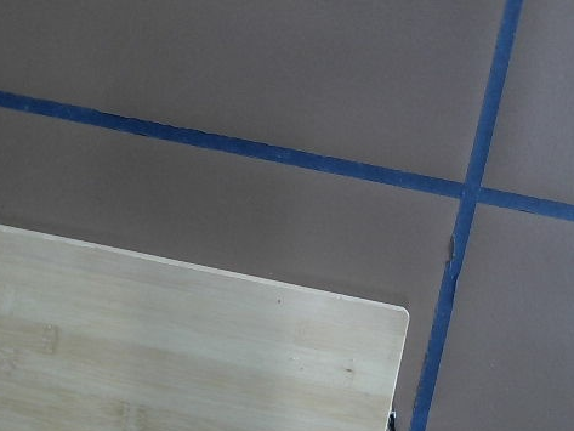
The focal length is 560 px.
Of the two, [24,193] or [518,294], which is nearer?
[518,294]

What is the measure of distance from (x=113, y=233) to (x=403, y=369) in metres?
0.207

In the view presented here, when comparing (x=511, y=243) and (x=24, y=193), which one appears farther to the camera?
(x=24, y=193)

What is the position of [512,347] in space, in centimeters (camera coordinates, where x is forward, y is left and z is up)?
(35.1, -14.5, -8.5)

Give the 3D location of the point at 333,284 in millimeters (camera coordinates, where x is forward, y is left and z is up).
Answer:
(359, -30, -45)

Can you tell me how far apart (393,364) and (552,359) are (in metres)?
0.104

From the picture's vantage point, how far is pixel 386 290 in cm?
35.6

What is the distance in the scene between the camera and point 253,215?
1.190 ft

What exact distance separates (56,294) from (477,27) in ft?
1.027

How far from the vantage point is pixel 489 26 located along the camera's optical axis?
350mm

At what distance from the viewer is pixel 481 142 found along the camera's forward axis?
351 millimetres

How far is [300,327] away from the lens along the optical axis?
349 mm

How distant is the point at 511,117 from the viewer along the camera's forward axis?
349 mm

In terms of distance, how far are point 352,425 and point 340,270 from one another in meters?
0.098

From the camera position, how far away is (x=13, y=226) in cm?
37.4

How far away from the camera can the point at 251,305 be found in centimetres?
35.1

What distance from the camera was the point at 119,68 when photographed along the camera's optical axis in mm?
369

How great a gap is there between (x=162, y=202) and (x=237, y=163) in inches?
2.16

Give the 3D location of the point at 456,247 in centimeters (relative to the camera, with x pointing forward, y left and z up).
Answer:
(35.3, -10.8, -2.0)

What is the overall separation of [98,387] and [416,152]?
25.1 centimetres
